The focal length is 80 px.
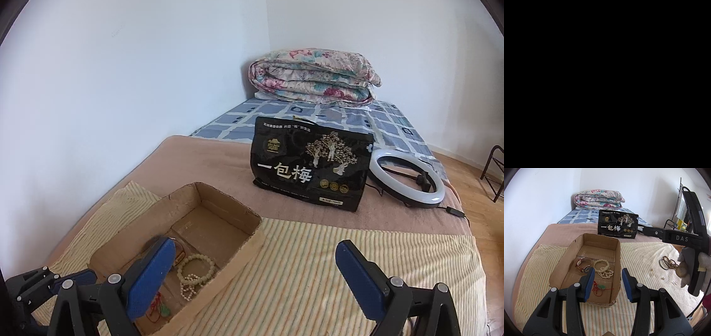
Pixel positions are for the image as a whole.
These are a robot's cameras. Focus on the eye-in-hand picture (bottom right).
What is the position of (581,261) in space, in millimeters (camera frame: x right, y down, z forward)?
(-98, 43, 276)

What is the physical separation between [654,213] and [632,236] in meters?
1.77

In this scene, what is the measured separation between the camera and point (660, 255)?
1.231 feet

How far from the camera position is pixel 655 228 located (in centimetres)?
12.5

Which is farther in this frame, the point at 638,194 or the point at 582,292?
the point at 638,194

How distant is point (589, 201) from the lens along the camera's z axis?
0.97 m

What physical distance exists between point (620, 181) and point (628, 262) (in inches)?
64.21

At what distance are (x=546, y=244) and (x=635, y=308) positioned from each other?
0.48 metres

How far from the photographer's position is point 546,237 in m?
0.38

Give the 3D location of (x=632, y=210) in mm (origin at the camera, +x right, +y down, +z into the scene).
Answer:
(552, -871, 1582)

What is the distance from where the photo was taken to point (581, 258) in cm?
27.6

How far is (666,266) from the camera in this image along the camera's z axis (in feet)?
1.04

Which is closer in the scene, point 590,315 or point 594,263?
point 590,315

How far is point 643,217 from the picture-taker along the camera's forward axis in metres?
1.71

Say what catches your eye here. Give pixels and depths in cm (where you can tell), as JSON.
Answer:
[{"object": "dark ring", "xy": [660, 265]}, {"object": "white bead bracelet", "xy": [603, 267]}, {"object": "green pendant", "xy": [599, 287], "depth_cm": 21.7}, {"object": "cardboard box", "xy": [618, 258]}, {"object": "brown-strap watch", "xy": [584, 265]}]

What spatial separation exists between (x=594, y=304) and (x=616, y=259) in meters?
0.18

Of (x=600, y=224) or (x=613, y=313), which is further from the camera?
(x=600, y=224)

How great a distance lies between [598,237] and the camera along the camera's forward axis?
0.34m
